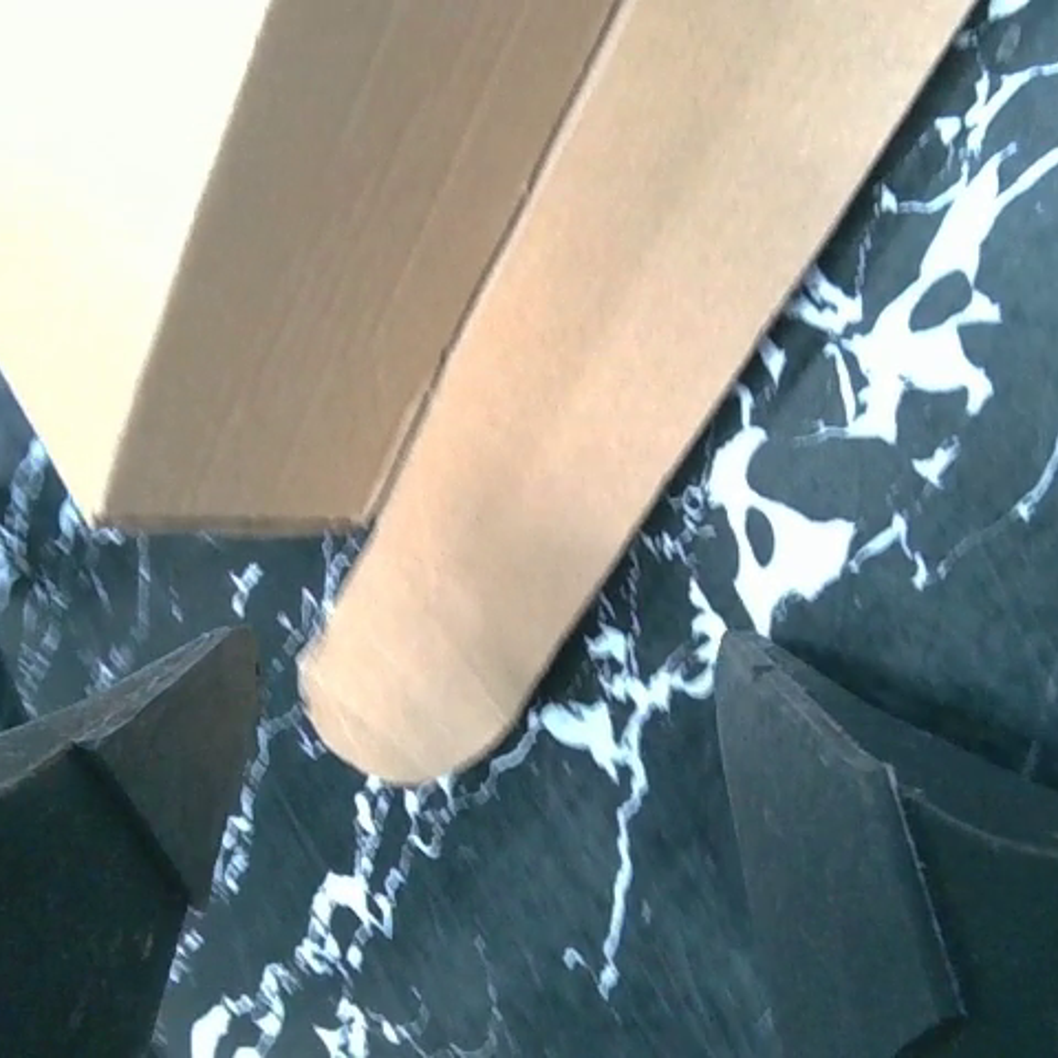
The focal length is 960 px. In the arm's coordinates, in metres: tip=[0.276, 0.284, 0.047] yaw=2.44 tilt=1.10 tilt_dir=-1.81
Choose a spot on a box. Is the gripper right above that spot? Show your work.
Box: at (214, 181)
Spot straight below the gripper: (599, 641)
Offset right in the image ~ -0.023 m
Offset up in the image ~ 0.070 m
Image right, in the arm's axes = (cos(yaw), sin(yaw)) = (cos(2.44), sin(2.44)) = (-0.764, 0.645)
Image up, in the arm's axes = (-sin(yaw), cos(yaw)) = (-0.645, -0.764)
Move = offset right * image right + offset up * image up = -0.023 * (-0.764, 0.645) + 0.070 * (-0.645, -0.764) = (-0.028, -0.068) m
Target = tip + move = (0.276, 0.284) + (-0.028, -0.068) = (0.248, 0.216) m
Length of the move = sqrt((-0.028)**2 + (-0.068)**2) = 0.074 m
Lined up (within 0.02 m)? 0.074 >= 0.02, so no
